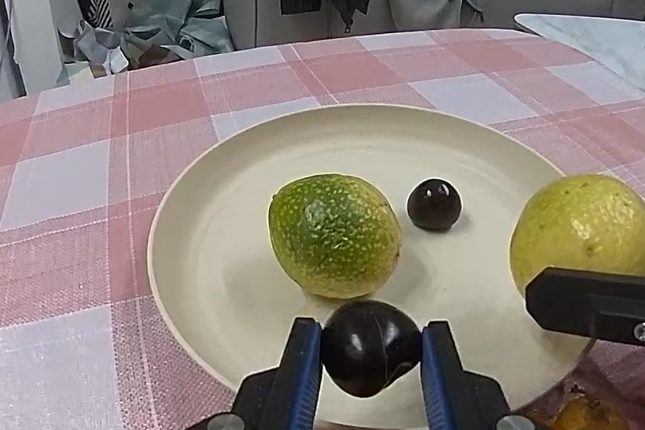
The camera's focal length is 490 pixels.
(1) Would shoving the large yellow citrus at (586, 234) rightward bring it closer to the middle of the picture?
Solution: no
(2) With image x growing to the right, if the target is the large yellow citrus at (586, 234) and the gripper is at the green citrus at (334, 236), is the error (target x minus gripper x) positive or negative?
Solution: positive
